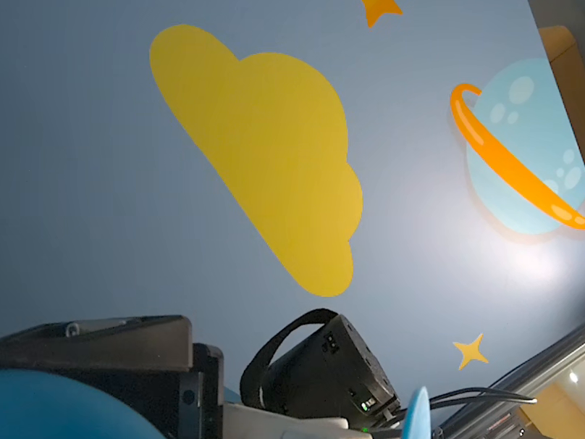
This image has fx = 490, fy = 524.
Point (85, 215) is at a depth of 66 centimeters.
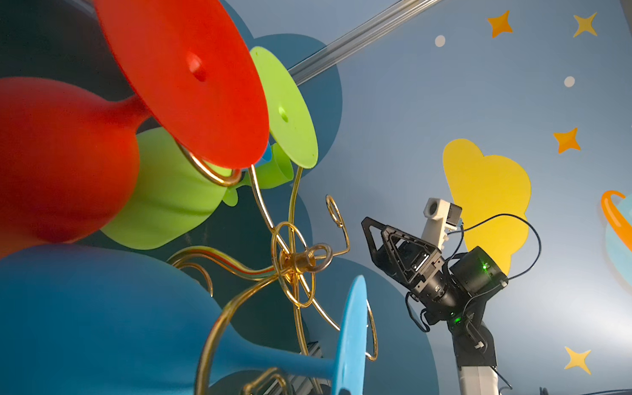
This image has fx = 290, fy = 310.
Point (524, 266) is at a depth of 67 centimeters.
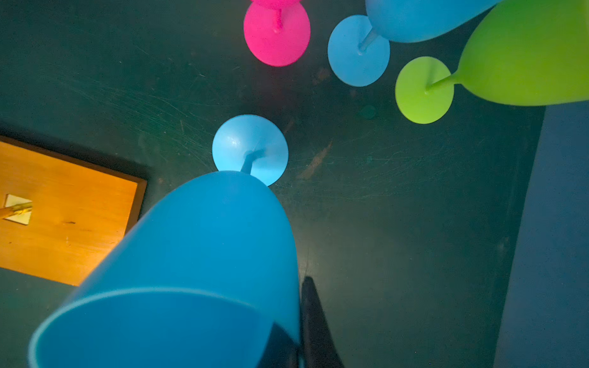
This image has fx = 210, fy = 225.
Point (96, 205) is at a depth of 23 centimeters.
